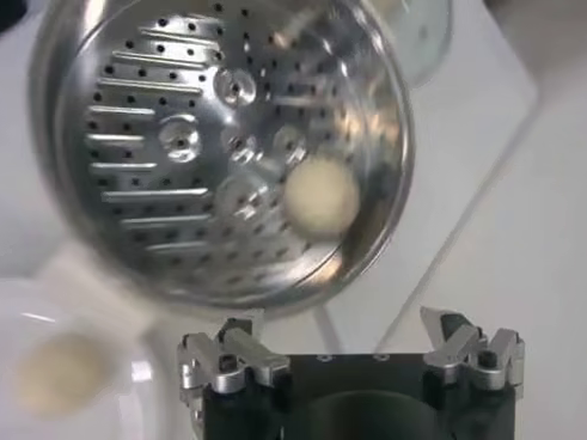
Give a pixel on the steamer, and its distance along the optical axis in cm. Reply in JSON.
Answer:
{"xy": [133, 73], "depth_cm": 34.4}

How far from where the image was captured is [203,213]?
1.185 feet

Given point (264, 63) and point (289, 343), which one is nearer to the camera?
point (264, 63)

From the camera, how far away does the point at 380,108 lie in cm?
38.5

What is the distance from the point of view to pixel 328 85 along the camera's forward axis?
1.312ft

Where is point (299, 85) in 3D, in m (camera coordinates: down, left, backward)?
(-0.133, -0.007, -0.393)

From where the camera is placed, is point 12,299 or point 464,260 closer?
point 12,299

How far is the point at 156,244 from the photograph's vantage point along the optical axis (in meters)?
0.35

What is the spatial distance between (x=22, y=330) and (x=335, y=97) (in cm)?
40.2

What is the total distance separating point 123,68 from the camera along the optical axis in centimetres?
34.1

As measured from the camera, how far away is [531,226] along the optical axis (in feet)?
1.84

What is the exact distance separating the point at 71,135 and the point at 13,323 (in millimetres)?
226

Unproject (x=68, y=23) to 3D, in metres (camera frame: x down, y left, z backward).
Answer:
(-0.134, 0.153, -0.282)

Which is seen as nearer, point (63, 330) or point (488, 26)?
point (63, 330)

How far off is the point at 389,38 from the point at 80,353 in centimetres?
45.2

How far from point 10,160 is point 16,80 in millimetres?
87

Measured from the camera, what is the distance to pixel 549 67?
2.694 feet

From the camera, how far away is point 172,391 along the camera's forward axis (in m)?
0.48
